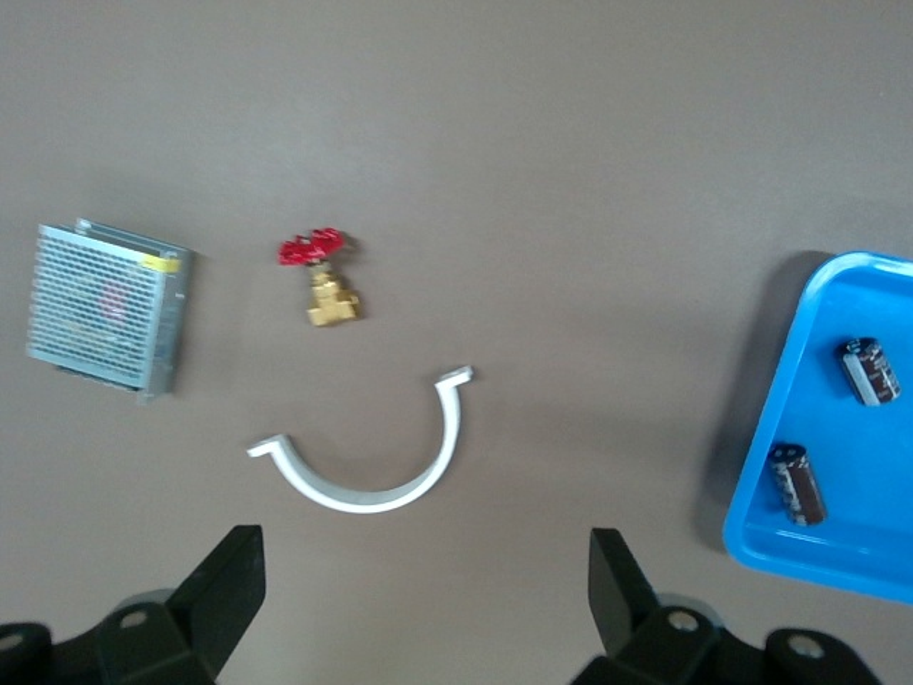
lateral move to align with the white curved bracket: 5.0 inches to the left
the dark brown cylindrical electrolytic capacitor at (796, 484) left/right of gripper: right
the white curved bracket depth along approach from the gripper tips: 11.9 inches
